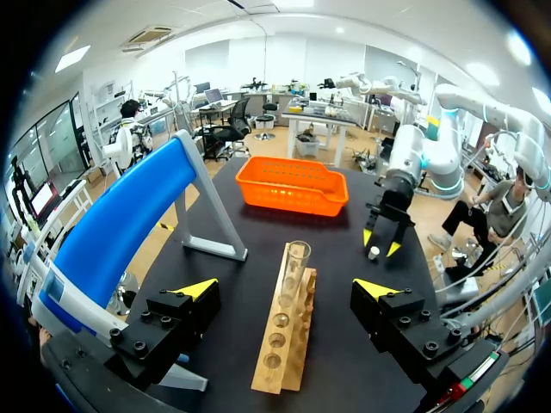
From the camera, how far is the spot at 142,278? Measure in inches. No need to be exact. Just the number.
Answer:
41
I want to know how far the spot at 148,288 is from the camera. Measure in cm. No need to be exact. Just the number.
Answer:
30
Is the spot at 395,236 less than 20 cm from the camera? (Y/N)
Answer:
N
